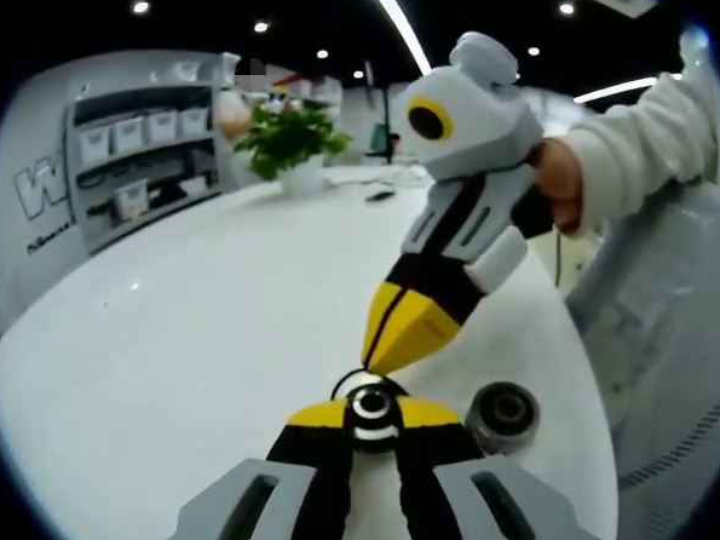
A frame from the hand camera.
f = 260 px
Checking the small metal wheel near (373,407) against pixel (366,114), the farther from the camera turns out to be pixel (366,114).
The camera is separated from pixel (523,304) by 216 mm.
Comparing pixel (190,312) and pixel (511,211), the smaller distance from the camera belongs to pixel (511,211).
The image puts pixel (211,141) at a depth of 2209 mm.
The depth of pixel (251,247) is 394 mm.
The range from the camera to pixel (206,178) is 2161 mm.
